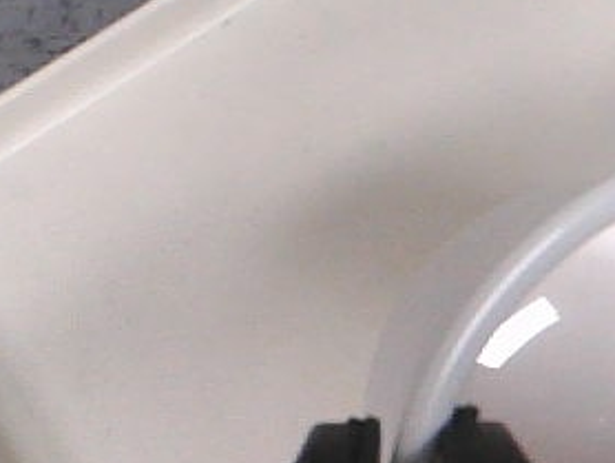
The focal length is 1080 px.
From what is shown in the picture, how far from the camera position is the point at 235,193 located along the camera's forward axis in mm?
272

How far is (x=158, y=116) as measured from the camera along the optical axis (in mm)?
277

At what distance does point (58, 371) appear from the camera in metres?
0.269

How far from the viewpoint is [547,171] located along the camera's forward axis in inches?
10.44

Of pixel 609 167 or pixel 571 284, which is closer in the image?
pixel 571 284

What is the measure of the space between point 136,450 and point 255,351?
37mm

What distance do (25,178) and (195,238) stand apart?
4.5 cm

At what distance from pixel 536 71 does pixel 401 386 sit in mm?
171

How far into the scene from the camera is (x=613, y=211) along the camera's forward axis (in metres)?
0.111

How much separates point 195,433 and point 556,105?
0.120m

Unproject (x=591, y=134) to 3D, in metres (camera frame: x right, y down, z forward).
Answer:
(0.071, -0.024, 0.266)

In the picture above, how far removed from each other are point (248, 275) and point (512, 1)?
96mm

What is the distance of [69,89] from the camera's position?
0.905ft

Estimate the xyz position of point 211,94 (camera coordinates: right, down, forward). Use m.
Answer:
(-0.024, -0.034, 0.277)

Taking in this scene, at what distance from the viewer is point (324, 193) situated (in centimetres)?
27.0

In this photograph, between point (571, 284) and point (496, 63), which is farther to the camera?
point (496, 63)

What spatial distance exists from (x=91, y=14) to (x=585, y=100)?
0.419ft

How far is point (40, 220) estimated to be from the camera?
27.5 centimetres

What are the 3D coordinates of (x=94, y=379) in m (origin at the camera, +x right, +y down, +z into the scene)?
(-0.051, 0.036, 0.268)

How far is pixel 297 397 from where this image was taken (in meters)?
0.263
